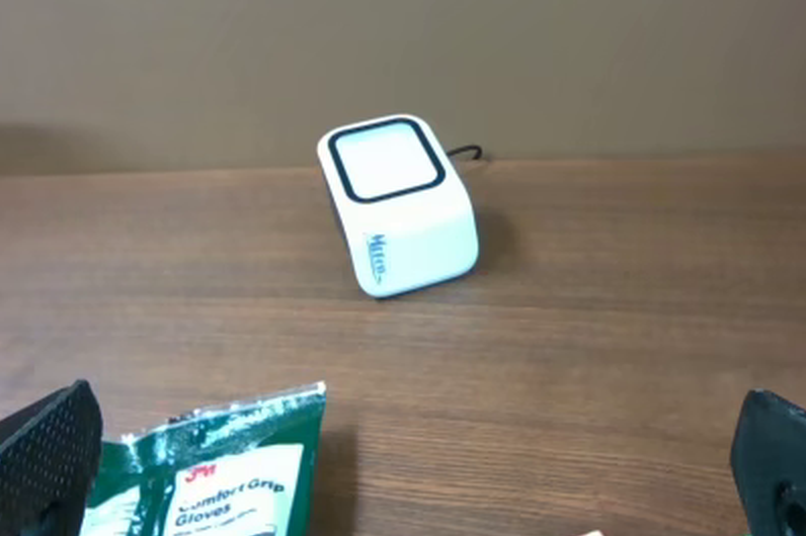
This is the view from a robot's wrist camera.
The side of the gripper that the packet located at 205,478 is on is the left.
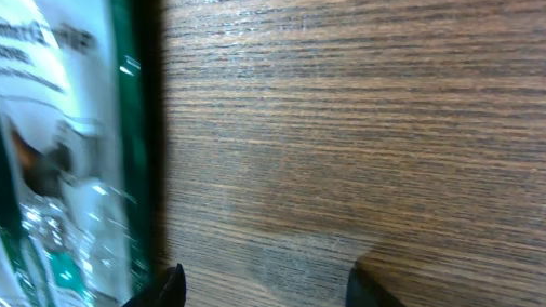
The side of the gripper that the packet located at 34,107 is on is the left.
